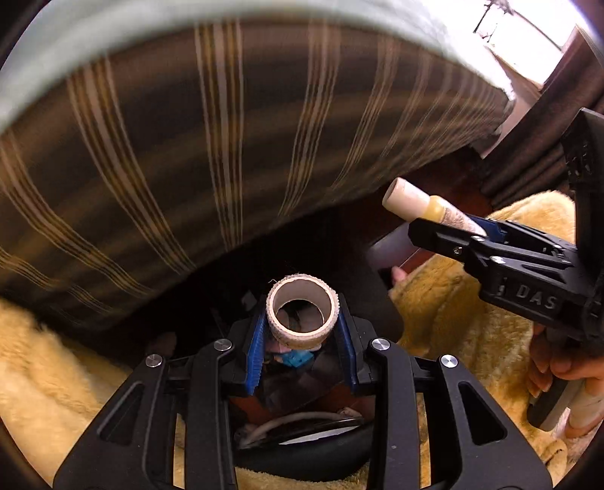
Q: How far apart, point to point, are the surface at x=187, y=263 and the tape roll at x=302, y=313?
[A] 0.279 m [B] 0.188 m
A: A
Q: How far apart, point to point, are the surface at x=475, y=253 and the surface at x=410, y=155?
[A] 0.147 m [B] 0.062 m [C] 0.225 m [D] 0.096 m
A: A
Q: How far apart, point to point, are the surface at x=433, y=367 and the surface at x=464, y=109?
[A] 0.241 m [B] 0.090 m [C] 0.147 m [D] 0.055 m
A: A
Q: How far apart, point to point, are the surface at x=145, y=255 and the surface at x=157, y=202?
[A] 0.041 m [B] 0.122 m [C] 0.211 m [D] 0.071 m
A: A
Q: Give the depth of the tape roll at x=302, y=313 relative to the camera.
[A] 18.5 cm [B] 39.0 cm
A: B
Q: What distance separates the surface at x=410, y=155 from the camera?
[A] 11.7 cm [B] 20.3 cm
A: B
